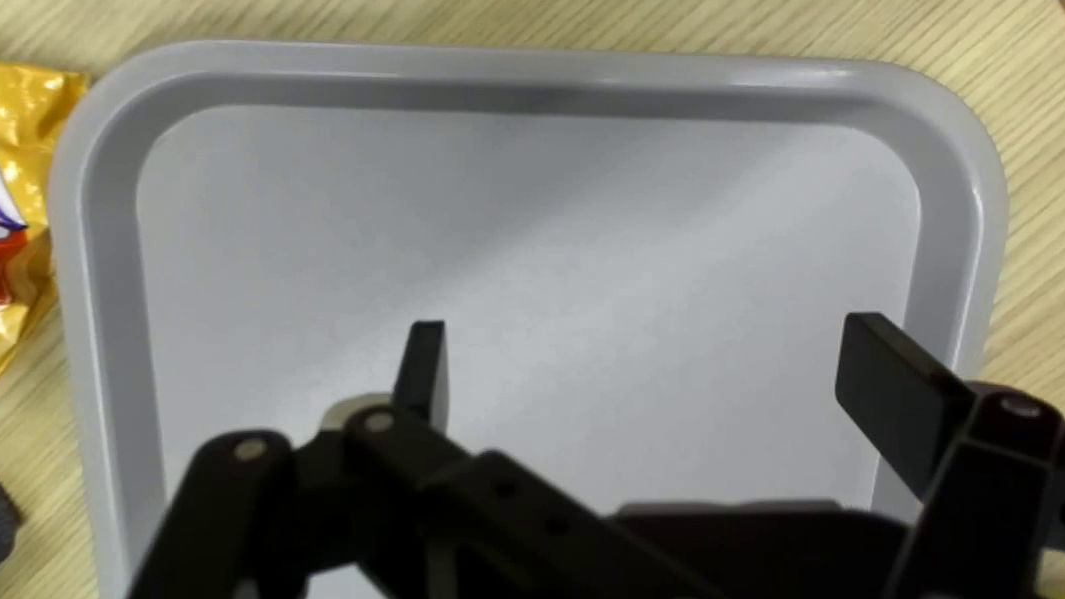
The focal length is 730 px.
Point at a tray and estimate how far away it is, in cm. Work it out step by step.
Pixel: (518, 213)
Edge pixels: (66, 342), (1007, 221)
Size in pixels = √((1007 − 66)² + (342 − 221)²) = 949 px
Real size ≈ 31.2 cm
Depth = focal length × real size ÷ size in pixels = 730 × 31.2 ÷ 949 = 24.0 cm
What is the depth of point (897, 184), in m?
0.253
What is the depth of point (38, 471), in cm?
27.2
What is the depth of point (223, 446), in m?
0.108
